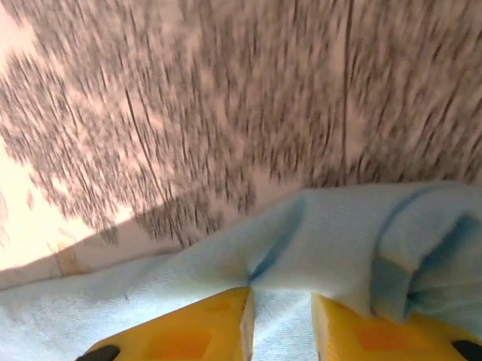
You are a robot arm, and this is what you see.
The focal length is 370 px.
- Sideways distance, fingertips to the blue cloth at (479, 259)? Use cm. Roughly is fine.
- From here, 4 cm to the right.
